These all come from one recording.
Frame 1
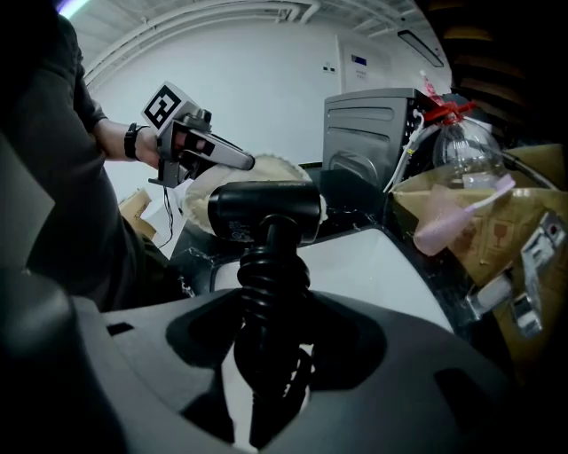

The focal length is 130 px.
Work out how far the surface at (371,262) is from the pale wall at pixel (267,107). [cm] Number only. 198.9
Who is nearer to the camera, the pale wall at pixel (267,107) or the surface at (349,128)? surface at (349,128)
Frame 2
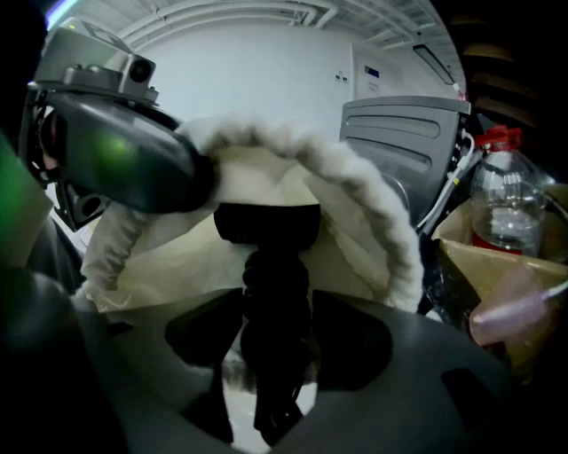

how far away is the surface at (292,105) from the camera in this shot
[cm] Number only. 46.2
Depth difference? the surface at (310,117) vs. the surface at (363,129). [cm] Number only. 10.6
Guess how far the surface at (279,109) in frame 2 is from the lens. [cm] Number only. 47.1
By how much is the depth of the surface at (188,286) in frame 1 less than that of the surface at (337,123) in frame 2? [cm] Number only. 37.1
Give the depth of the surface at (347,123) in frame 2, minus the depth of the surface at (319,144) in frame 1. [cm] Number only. -132.5
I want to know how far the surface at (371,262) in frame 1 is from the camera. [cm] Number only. 19.2
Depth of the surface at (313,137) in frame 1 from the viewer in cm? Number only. 171.5
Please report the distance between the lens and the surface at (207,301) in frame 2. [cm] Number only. 6.6
